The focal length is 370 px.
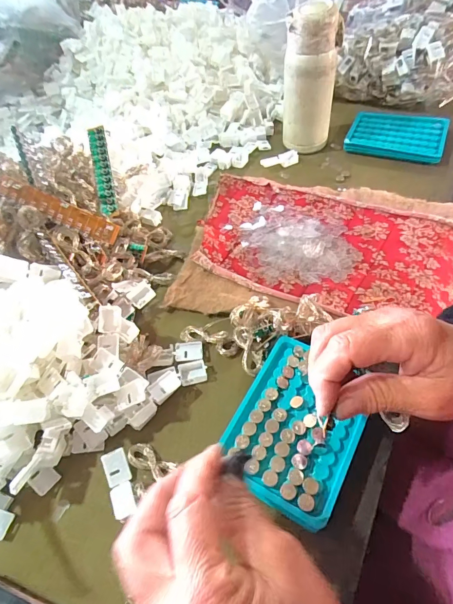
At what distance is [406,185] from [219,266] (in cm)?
28.6

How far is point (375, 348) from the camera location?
0.737ft

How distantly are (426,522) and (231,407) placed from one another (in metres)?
0.172

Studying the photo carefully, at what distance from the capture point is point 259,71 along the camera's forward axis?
639 millimetres

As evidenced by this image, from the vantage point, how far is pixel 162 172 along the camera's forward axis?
53.4 centimetres

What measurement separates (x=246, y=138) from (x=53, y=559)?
0.572 m

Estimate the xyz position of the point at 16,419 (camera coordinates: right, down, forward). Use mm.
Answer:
(-162, 91, 287)

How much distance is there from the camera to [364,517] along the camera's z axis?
282 millimetres

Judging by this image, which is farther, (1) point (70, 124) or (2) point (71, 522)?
(1) point (70, 124)

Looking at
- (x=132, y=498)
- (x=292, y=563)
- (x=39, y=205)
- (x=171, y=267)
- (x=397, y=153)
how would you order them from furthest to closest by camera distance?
(x=397, y=153) → (x=171, y=267) → (x=39, y=205) → (x=132, y=498) → (x=292, y=563)

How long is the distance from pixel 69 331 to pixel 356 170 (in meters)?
0.433

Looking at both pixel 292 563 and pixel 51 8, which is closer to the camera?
pixel 292 563

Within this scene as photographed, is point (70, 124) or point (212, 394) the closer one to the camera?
point (212, 394)

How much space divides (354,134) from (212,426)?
1.546ft

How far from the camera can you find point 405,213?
0.447m

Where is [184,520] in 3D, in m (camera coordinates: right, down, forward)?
(-0.020, 0.103, 0.175)

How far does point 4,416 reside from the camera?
290mm

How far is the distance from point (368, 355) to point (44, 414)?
9.61 inches

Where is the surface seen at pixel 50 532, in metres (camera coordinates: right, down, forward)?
(-0.140, 0.183, 0.296)

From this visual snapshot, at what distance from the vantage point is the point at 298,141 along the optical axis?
0.547 metres

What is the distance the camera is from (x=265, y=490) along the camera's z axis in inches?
10.87

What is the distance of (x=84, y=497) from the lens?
309 millimetres

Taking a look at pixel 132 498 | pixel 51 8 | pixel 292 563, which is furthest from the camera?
pixel 51 8
